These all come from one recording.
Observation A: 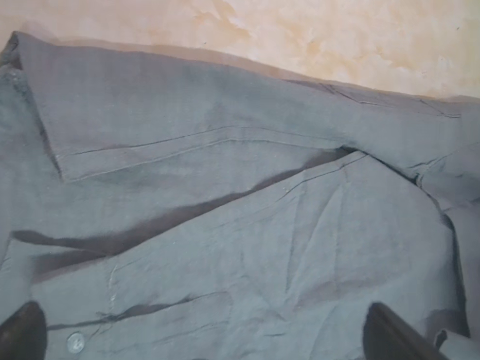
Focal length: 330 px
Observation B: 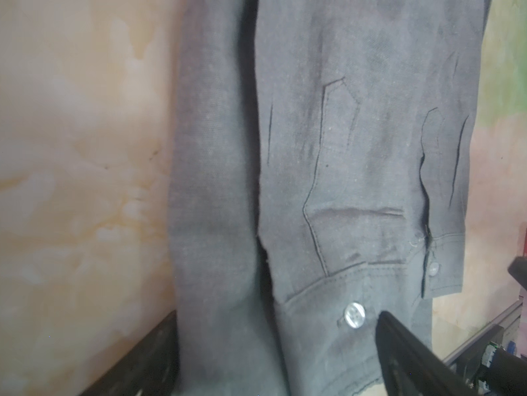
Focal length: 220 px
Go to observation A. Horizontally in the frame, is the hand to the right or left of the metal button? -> Right
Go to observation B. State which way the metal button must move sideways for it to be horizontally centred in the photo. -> Left
